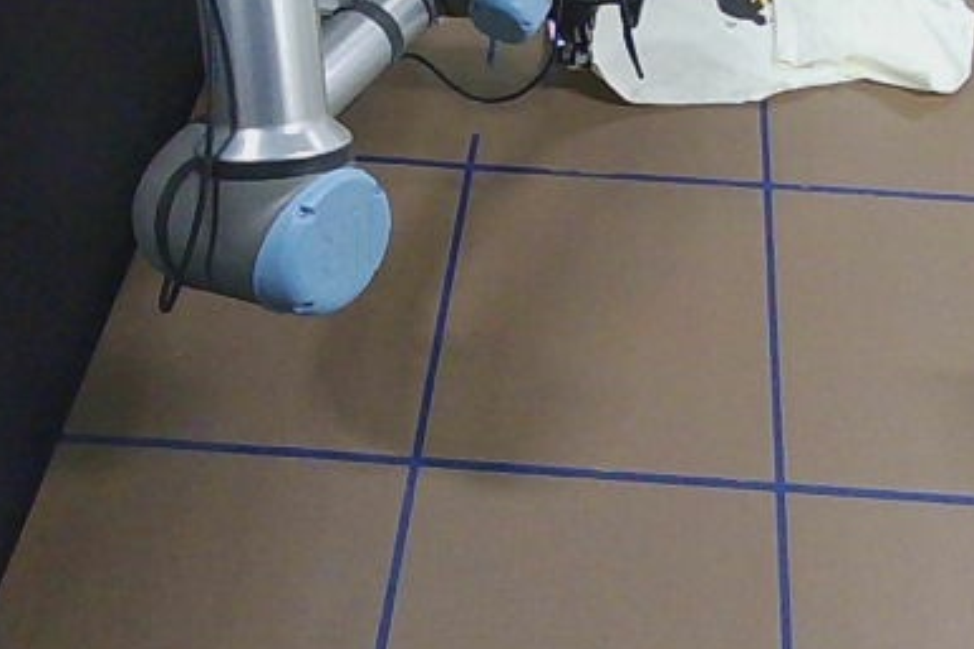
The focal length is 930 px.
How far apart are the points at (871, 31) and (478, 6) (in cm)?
69.2
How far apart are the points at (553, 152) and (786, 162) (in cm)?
31.4
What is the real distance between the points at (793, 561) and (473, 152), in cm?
64.9
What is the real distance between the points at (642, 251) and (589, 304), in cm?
10.2
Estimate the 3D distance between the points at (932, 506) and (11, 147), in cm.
104.5
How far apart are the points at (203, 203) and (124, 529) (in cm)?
50.1
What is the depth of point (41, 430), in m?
1.064
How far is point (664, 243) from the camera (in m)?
1.184
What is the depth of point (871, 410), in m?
1.058
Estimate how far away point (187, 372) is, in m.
1.083
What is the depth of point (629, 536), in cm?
97.7
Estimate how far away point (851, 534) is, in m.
0.979
